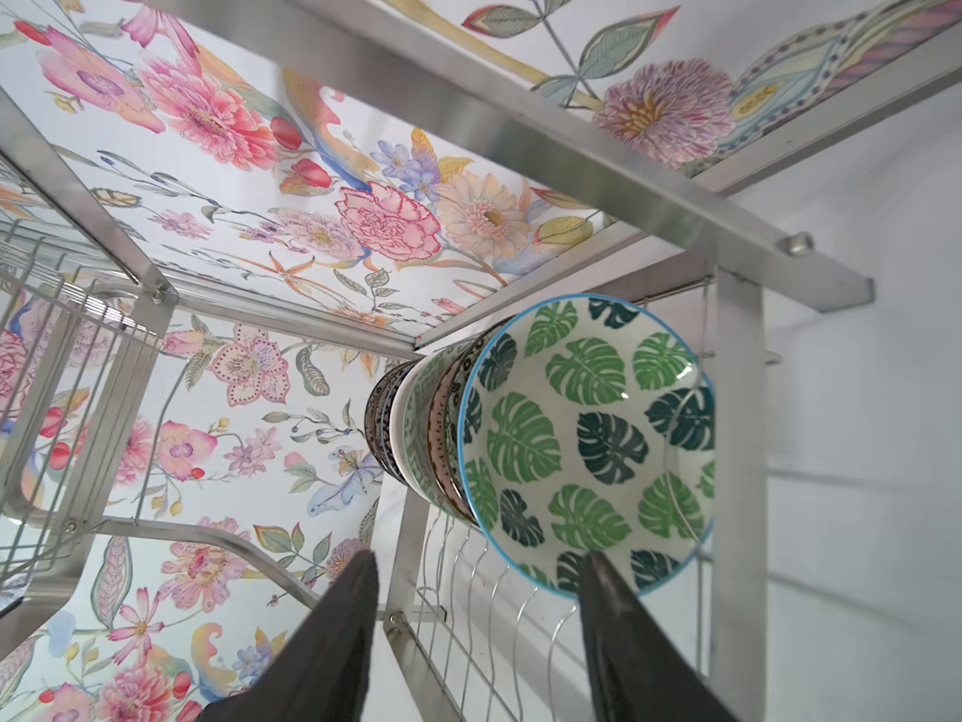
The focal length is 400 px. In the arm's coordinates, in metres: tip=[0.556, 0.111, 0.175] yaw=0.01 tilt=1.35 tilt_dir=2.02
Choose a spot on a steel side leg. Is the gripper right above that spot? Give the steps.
Steel side leg: pixel (736, 436)
Where the gripper would land: (753, 603)
Offset right in the picture ≈ 0.016 m (measured parallel to the ground, though from here the point appears left of the landing spot)
Offset up in the picture ≈ 0.048 m
Picture right, in the arm's axes = (cos(yaw), sin(yaw)) = (cos(0.01), sin(0.01)) = (1.000, 0.010)
Picture up, in the arm's axes = (-sin(yaw), cos(yaw)) = (-0.010, 1.000)
Move = offset right × picture right + offset up × picture up = 0.016 × (1.000, 0.010) + 0.048 × (-0.010, 1.000) = (0.016, 0.048) m
Target = tip + move = (0.556, 0.111) + (0.016, 0.048) = (0.572, 0.159) m
Distance to move = √(0.016² + 0.048²) = 0.051 m
Lined up (within 0.02 m)? 0.051 ≥ 0.02, so no
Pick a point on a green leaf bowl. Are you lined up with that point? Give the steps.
Green leaf bowl: pixel (587, 436)
Where the gripper would land: (753, 603)
Offset right in the picture ≈ -0.059 m
Offset up in the picture ≈ 0.077 m
Picture right, in the arm's axes = (cos(yaw), sin(yaw)) = (cos(0.01), sin(0.01)) = (1.000, 0.010)
Picture up, in the arm's axes = (-sin(yaw), cos(yaw)) = (-0.010, 1.000)
Move = offset right × picture right + offset up × picture up = -0.059 × (1.000, 0.010) + 0.077 × (-0.010, 1.000) = (-0.060, 0.076) m
Target = tip + move = (0.556, 0.111) + (-0.060, 0.076) = (0.496, 0.187) m
Distance to move = √((-0.060)² + 0.076²) = 0.097 m
Lined up (within 0.02 m)? 0.097 ≥ 0.02, so no
